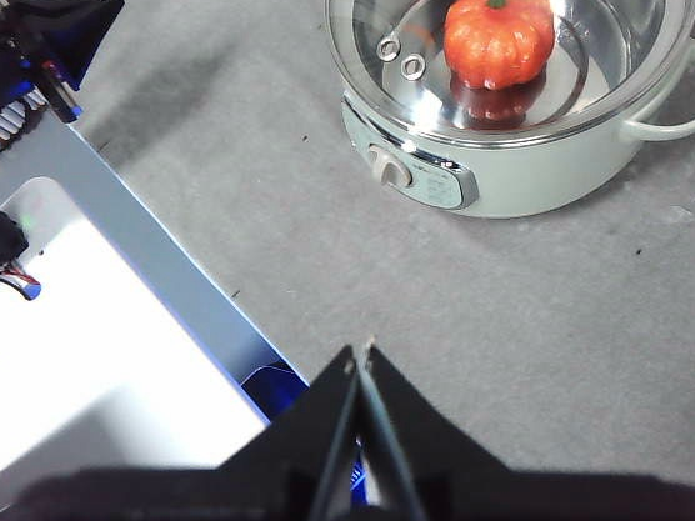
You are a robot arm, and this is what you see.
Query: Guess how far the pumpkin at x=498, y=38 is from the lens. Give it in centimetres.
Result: About 39.8 cm.
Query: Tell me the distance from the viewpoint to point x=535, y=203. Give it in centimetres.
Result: About 40.9 cm.
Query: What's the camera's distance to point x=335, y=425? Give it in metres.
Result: About 0.092 m.
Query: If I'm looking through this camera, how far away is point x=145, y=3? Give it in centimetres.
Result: About 62.9 cm.
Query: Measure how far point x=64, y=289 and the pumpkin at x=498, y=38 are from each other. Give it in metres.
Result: About 0.446 m.
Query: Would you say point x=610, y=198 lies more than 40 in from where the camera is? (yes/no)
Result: No.
